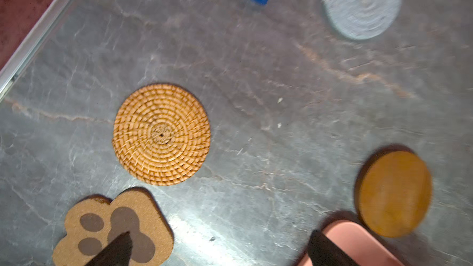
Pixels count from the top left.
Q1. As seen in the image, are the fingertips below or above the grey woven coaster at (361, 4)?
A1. The fingertips appear below the grey woven coaster at (361, 4) in the image.

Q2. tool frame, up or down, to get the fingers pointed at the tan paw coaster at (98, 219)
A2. To aim directly at the tan paw coaster at (98, 219), the end effector must shift, in its own frame, down.

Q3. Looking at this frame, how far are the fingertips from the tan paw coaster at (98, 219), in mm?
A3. It measures 176 mm.

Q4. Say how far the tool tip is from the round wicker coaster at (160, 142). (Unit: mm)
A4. The gap is 141 mm.

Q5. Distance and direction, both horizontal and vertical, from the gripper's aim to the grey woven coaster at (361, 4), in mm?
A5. Adjust 176 mm to the right and 127 mm up.

